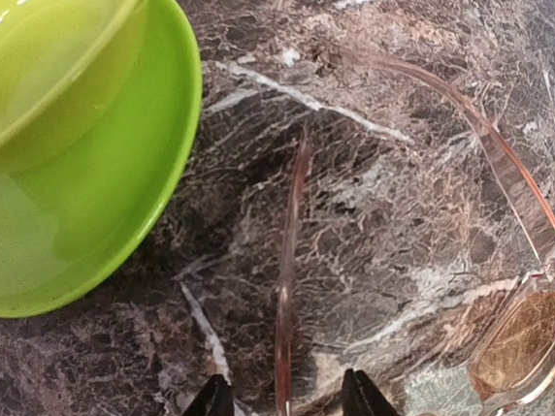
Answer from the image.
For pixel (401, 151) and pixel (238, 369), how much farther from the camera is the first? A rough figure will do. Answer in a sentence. The gap is 2 centimetres.
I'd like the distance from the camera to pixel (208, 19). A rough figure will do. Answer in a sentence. That's 13 centimetres.
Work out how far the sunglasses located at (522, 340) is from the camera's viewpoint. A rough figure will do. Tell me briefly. About 13 centimetres from the camera.
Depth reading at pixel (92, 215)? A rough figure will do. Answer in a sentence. The depth is 10 centimetres.
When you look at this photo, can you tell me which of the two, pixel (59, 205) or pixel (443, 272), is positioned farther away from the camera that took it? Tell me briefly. Pixel (443, 272), by depth.
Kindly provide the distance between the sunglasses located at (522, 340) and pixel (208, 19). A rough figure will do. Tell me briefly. Around 21 centimetres.
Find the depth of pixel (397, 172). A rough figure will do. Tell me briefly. Somewhere near 13 centimetres.
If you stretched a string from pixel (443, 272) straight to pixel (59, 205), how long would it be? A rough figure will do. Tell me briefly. approx 15 centimetres
